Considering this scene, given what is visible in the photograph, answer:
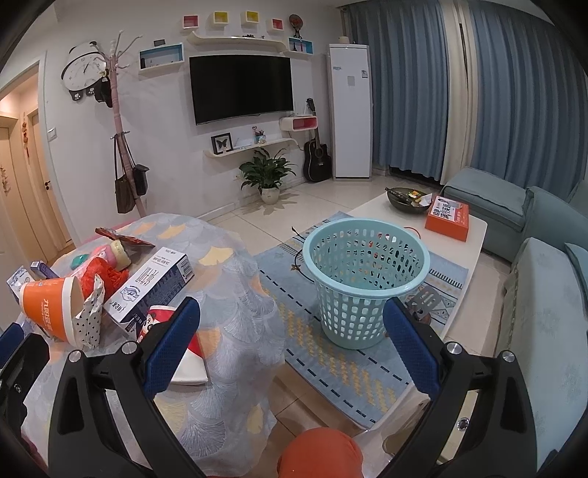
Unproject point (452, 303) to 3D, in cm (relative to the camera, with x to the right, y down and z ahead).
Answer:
(51.8, 20.8, 58.3)

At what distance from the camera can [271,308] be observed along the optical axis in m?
0.286

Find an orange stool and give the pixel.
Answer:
(320, 452)

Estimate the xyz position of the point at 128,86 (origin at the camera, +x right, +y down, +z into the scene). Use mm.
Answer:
(-1284, -1184, 1093)

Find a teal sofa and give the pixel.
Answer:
[544, 294]

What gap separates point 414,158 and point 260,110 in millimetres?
1868

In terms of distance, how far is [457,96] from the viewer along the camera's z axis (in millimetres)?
1607

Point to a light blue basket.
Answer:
(368, 287)

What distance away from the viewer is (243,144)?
6.633 feet

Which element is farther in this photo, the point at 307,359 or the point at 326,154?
the point at 326,154

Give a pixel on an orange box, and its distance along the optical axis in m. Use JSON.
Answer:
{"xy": [447, 217], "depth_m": 0.902}

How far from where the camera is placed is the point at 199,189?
1902 mm

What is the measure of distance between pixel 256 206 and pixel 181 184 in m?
0.780

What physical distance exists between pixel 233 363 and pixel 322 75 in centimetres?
302.9

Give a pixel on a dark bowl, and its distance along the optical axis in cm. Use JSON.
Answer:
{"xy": [406, 197], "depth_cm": 110.9}

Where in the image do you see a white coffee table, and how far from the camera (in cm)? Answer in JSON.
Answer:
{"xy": [470, 250], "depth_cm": 79.5}

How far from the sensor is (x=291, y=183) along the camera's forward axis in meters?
2.616

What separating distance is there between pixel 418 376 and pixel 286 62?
2.595m

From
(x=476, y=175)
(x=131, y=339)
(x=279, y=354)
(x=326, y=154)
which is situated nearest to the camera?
(x=131, y=339)

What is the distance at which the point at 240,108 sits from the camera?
177.8 cm

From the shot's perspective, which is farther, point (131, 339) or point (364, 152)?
point (364, 152)

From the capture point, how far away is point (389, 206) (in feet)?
3.843

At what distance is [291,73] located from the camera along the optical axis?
6.614 ft
